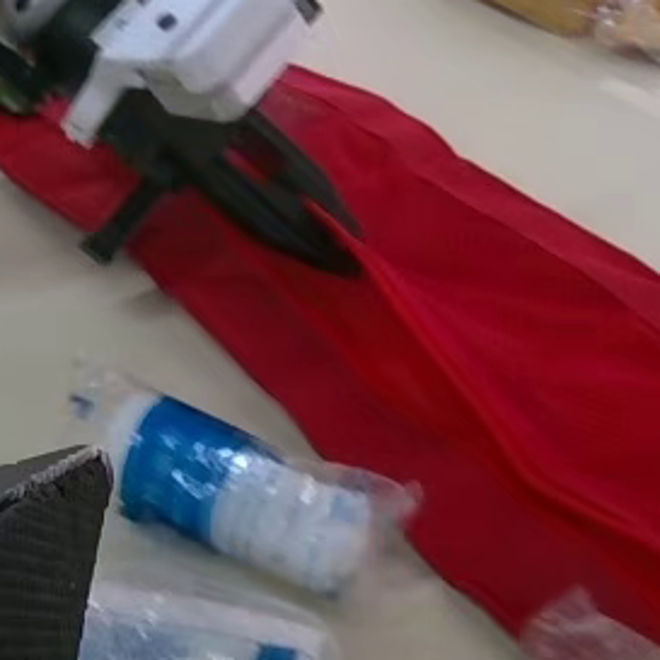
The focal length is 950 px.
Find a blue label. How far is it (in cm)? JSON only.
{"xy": [184, 450], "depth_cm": 27.1}
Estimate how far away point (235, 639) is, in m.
0.241
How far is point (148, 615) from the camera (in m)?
0.243
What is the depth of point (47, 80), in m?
0.339
